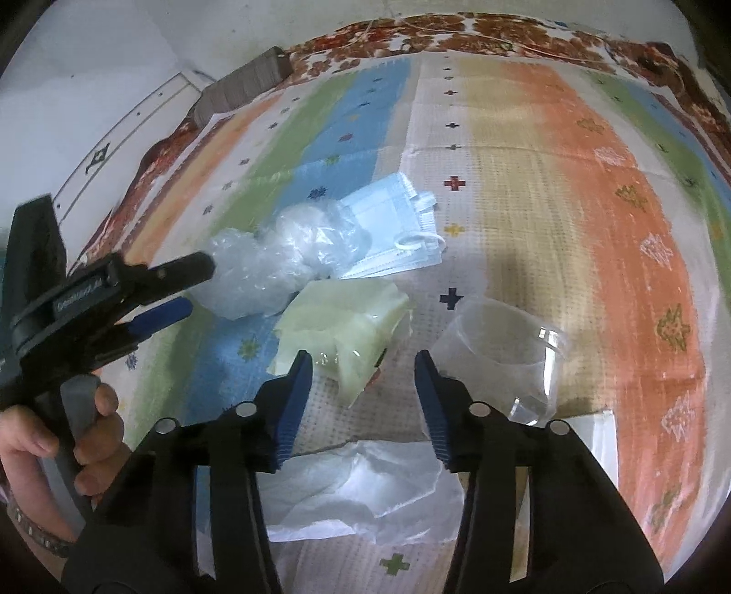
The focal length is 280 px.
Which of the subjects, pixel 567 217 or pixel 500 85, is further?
pixel 500 85

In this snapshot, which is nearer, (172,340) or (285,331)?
(285,331)

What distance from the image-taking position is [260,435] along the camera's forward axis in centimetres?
6.8

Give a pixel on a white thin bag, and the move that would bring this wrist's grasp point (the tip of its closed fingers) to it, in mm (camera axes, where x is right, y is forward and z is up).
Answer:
[361,489], offset (-2, -3, -74)

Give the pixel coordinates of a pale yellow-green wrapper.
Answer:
(343, 329)

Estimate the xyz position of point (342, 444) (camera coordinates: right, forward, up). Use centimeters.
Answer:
(-1.2, 15.0, -9.3)

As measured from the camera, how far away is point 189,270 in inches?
5.37

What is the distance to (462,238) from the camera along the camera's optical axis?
202 millimetres

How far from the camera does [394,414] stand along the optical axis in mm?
152

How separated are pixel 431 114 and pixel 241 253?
302 mm

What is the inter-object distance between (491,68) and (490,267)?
467 millimetres

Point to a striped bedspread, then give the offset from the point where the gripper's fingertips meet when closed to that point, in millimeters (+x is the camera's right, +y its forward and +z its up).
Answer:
(526, 174), offset (152, 86, 144)

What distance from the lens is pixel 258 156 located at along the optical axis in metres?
0.399

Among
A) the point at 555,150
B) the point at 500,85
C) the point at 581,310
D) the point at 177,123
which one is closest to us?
the point at 581,310

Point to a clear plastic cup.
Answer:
(507, 352)

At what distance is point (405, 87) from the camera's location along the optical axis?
380 millimetres

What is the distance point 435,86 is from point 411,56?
228mm

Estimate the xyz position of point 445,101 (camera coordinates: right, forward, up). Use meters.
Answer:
(0.118, 0.321, 0.266)

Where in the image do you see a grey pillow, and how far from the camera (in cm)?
(247, 87), 69.1 cm

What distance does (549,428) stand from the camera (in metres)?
0.063

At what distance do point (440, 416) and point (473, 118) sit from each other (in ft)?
1.125

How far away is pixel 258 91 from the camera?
68.7 centimetres

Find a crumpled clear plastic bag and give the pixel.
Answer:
(279, 270)
